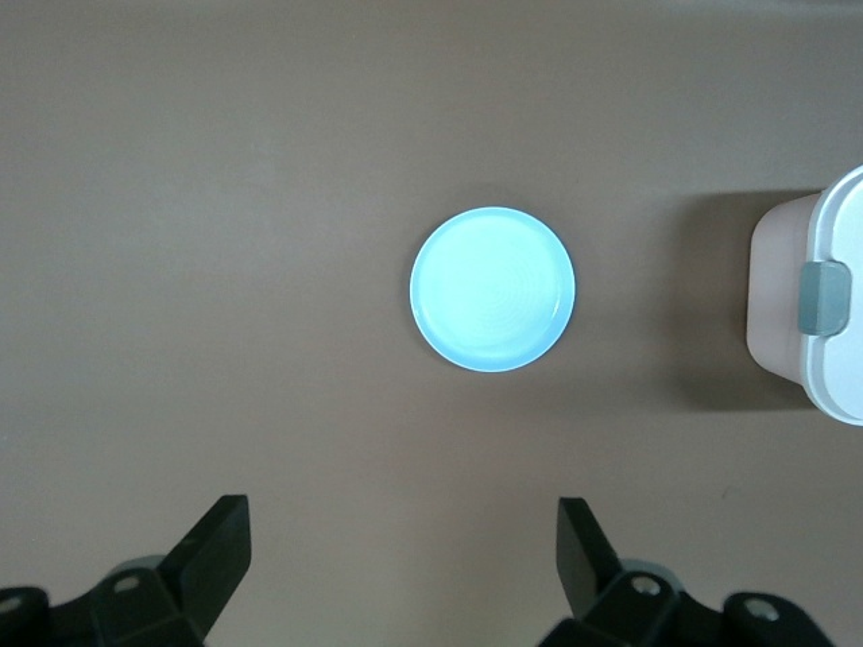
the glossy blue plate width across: 186 millimetres
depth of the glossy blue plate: 603 millimetres
